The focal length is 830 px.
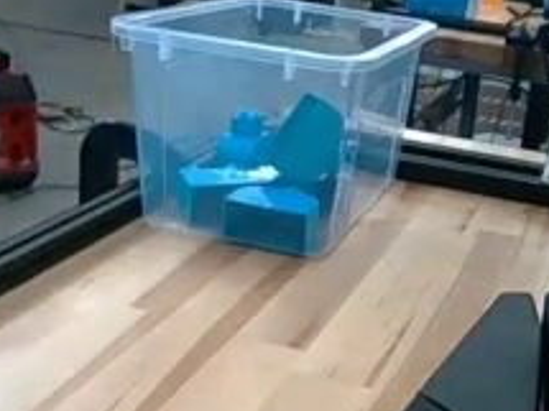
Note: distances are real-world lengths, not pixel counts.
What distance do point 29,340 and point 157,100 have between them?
0.189 metres

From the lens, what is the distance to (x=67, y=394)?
43.9 centimetres

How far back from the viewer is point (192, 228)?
0.638 metres

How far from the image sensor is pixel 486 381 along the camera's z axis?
7.6 cm

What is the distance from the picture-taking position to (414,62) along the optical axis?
0.692 metres

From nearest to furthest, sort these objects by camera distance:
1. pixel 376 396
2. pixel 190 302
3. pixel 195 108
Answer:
pixel 376 396 < pixel 190 302 < pixel 195 108

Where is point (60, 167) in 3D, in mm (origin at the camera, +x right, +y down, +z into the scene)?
(-814, -153, 3533)

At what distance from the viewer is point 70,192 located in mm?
3285

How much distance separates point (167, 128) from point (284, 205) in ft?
0.320

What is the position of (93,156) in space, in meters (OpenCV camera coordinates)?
(-0.145, -0.041, 0.742)

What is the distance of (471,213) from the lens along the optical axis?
706 millimetres

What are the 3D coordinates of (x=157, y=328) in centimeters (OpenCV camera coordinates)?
(-6.4, 7.0, 50.4)

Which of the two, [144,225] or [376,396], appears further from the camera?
[144,225]

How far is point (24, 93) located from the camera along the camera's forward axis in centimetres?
319.4

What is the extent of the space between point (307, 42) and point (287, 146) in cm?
23.6

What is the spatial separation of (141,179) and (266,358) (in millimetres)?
214

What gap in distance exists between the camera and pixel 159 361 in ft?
1.543

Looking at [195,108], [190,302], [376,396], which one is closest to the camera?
[376,396]

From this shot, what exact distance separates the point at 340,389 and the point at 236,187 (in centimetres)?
21.0

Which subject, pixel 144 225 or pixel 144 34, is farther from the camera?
pixel 144 225

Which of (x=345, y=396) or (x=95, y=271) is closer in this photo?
(x=345, y=396)

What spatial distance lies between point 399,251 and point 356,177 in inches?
2.56

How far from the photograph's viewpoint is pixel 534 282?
57.7 centimetres
